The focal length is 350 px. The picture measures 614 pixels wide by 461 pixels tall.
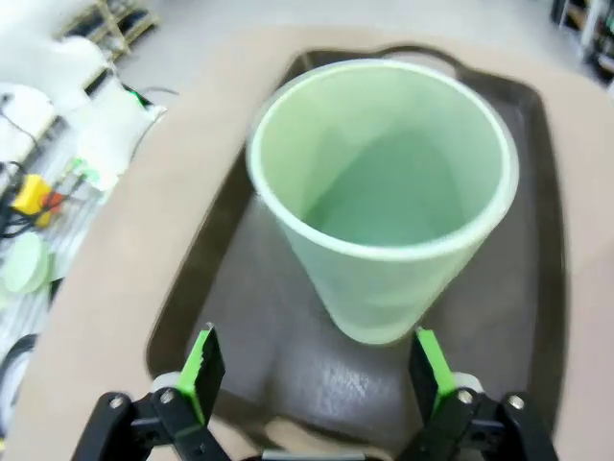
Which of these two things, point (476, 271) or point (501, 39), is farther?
point (501, 39)

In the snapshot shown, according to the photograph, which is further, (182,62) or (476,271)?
(182,62)

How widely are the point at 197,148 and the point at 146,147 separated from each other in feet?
0.243

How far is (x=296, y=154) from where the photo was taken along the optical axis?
140mm

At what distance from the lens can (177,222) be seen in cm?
30.6

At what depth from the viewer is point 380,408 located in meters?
0.205

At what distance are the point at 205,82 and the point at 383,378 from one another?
403mm

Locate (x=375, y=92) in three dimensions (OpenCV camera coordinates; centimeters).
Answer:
(2.7, -6.0, 13.5)

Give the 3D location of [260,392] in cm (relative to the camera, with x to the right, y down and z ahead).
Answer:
(-3.5, 10.6, 22.2)

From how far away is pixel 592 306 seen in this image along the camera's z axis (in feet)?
0.686

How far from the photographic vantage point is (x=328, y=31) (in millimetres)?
429

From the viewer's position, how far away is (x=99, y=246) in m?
0.308

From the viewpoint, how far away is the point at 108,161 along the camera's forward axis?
0.499 metres

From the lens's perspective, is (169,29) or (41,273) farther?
(169,29)

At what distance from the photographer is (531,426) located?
2.76 inches

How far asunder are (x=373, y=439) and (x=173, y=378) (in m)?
0.149

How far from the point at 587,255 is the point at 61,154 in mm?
925
